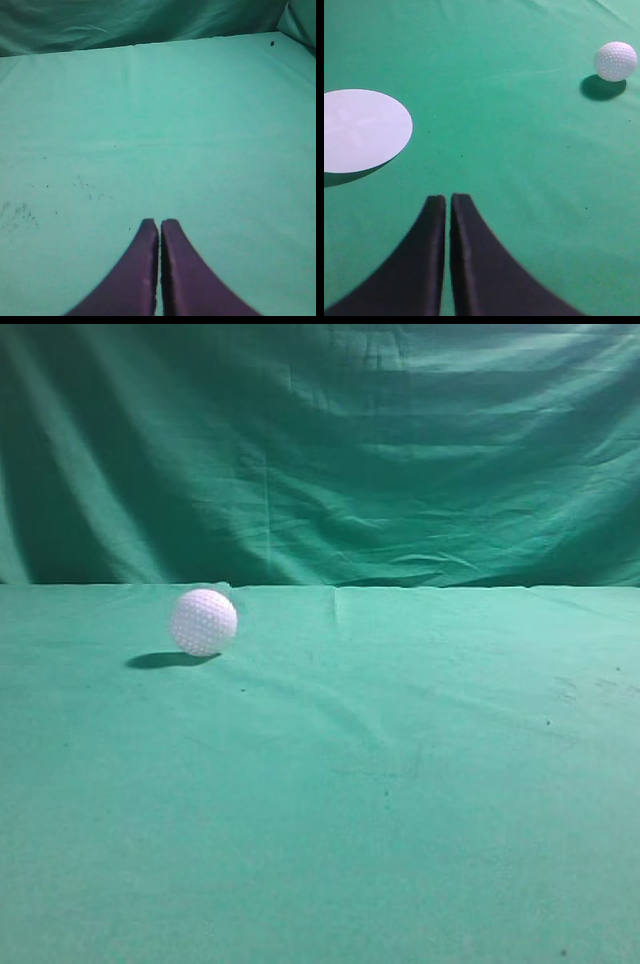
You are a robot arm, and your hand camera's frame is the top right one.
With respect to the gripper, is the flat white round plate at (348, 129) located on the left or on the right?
left
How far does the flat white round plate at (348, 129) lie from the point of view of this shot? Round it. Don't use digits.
thirty-four centimetres
